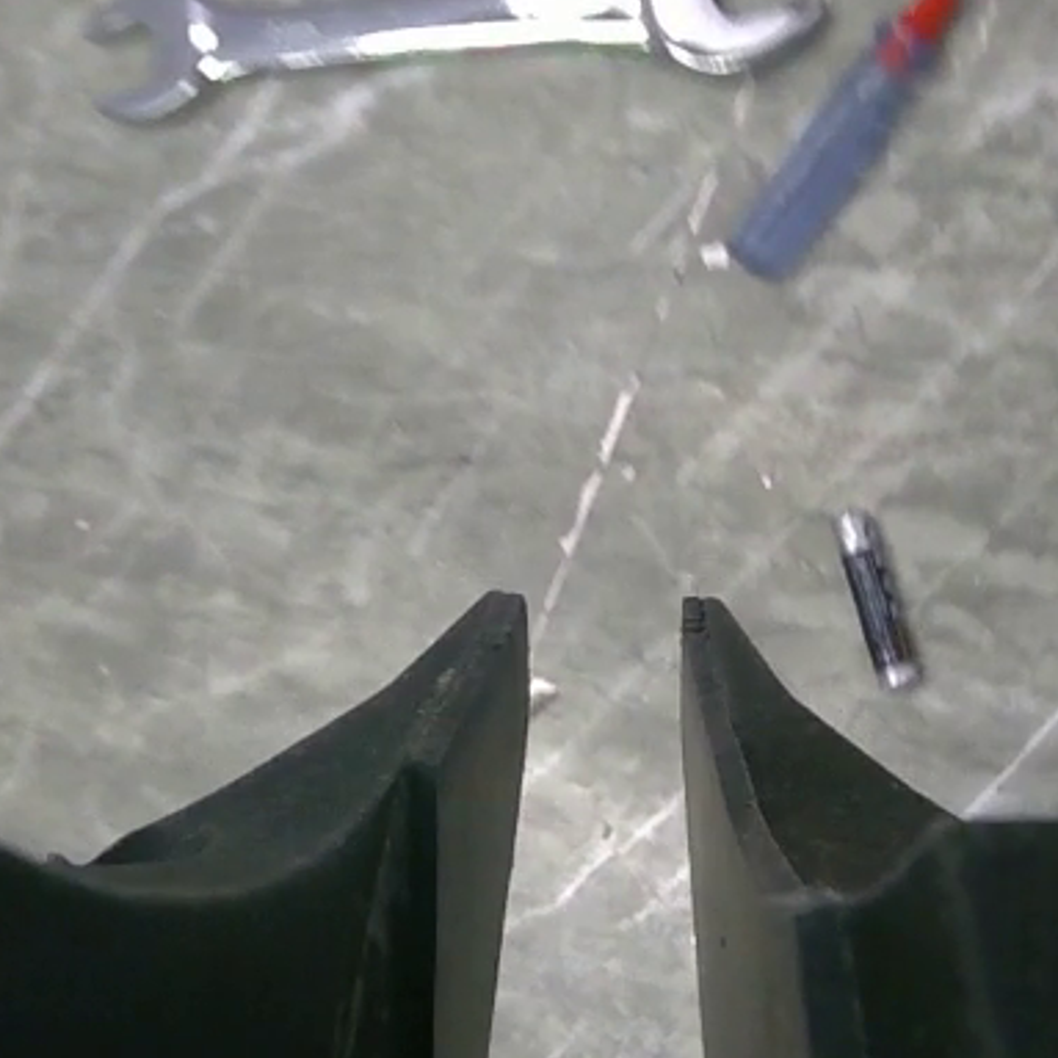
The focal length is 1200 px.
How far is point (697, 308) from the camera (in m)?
0.315
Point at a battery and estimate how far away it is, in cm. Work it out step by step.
Location: (868, 573)
Edge pixels: (851, 512), (903, 689)
Size in pixels = √((903 - 851)² + (689 - 512)²) = 184 px
Real size ≈ 4.4 cm
Depth = focal length · real size / size in pixels = 1200 · 4.4 / 184 = 28.7 cm
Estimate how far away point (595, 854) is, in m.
0.310
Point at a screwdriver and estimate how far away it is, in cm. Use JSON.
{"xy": [838, 153], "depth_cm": 29.8}
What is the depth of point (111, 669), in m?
0.357
